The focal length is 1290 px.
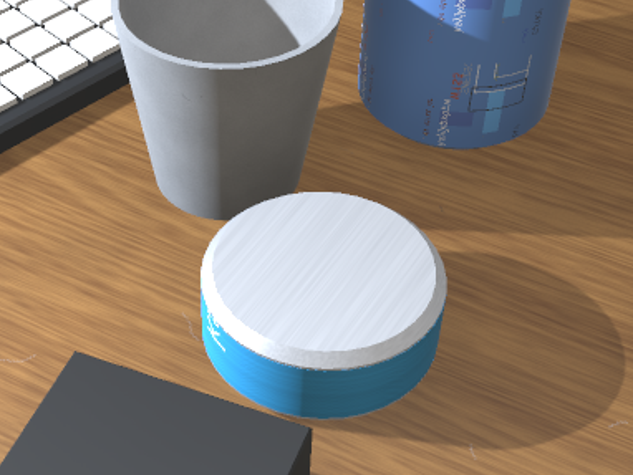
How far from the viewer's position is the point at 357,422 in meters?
0.443

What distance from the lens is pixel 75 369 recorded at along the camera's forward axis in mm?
399

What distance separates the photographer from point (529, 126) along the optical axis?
54.8 cm

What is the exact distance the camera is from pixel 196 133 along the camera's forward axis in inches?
18.59

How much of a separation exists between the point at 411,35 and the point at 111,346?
16.9 cm

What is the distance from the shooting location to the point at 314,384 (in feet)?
1.393

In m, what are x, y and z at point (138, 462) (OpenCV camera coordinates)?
(-0.052, 0.066, 0.375)

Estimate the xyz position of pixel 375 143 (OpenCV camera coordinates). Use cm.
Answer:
(2.5, -4.0, 54.9)

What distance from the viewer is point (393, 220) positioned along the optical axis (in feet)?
1.524

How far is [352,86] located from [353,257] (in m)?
0.146

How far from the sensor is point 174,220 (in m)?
0.510

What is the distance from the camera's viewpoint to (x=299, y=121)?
0.484 meters
